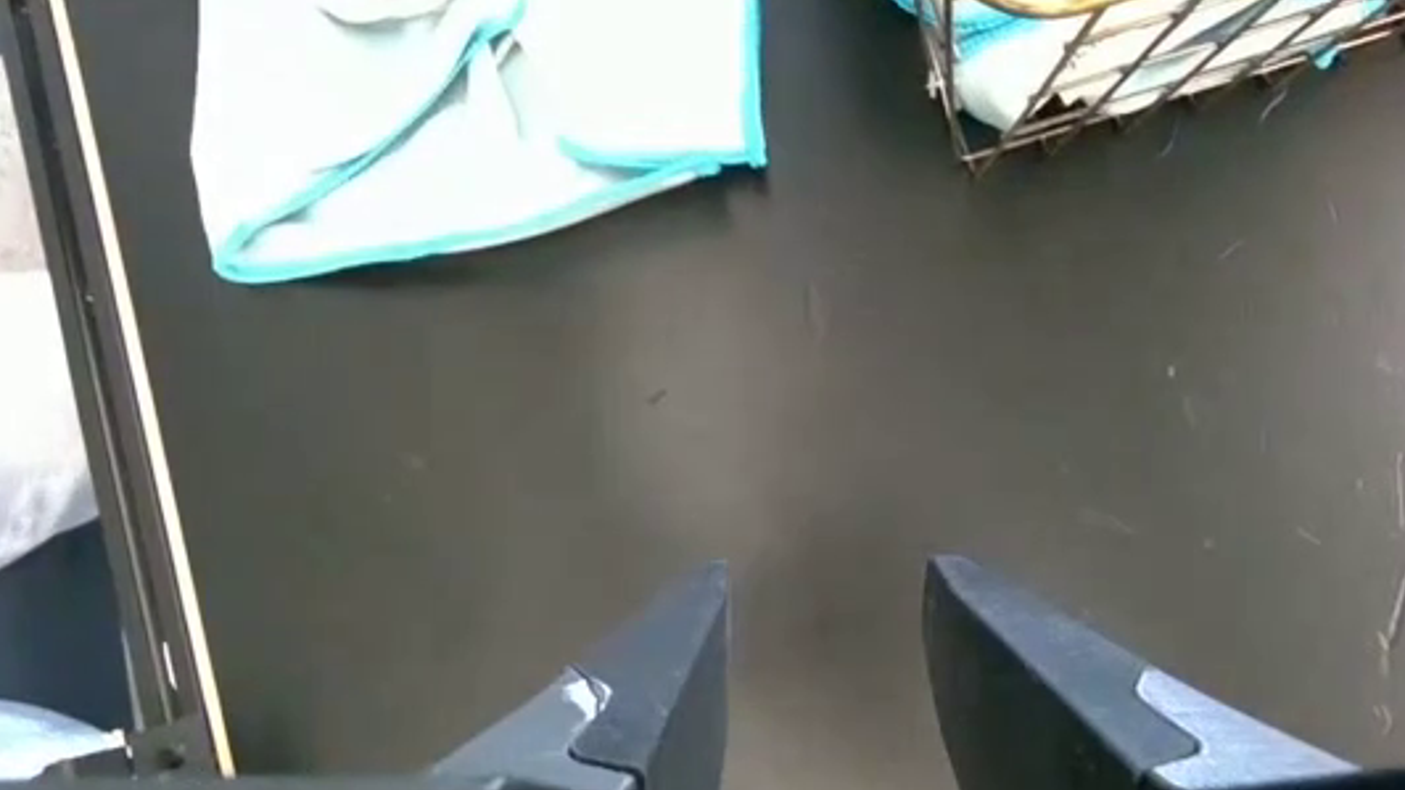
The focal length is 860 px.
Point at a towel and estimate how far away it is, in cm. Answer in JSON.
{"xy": [434, 120], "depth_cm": 28.2}
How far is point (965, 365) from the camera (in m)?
0.28
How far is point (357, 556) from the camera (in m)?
0.28
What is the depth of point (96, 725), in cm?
61.3
